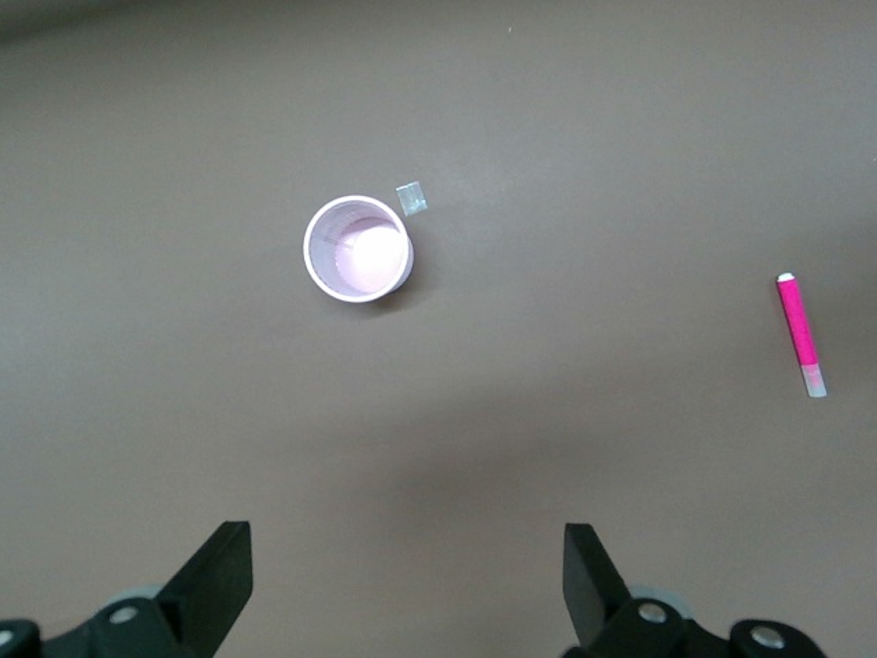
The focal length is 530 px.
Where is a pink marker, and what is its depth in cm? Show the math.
Pixel: (802, 332)
Edge pixels: (784, 273), (818, 397)
Span in the image = √((818 - 784)² + (397 - 273)²) = 129 px
Actual span ≈ 13.5 cm
Depth = focal length × actual span / span in the image = 530 × 13.5 / 129 = 55.5 cm
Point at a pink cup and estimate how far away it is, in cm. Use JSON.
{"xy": [356, 246], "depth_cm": 53.9}
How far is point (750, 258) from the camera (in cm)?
53.5
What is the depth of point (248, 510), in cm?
57.0
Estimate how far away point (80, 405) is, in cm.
56.4
